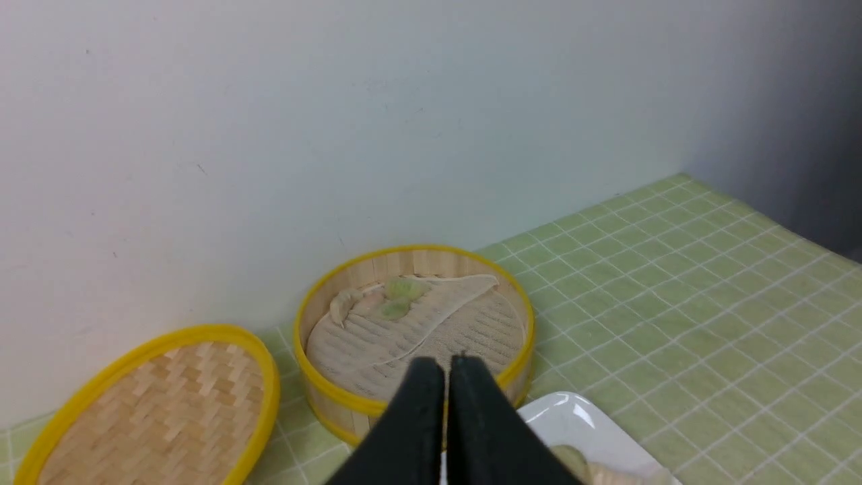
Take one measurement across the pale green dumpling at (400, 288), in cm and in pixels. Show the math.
Actual size: about 5.5 cm
Opposite edges: (384, 288), (428, 290)
Apparent size = sqrt((428 - 384)^2 + (290 - 288)^2) = 44 px
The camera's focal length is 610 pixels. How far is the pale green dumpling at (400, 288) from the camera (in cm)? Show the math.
Distance from the camera = focal length * actual size / apparent size = 610 * 5.5 / 44 = 76.2 cm
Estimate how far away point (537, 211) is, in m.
0.889
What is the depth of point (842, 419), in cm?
61.2
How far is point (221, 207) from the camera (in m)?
0.628
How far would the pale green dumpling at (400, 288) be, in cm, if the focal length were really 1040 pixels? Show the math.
Distance from the camera = focal length * actual size / apparent size = 1040 * 5.5 / 44 = 130.0 cm
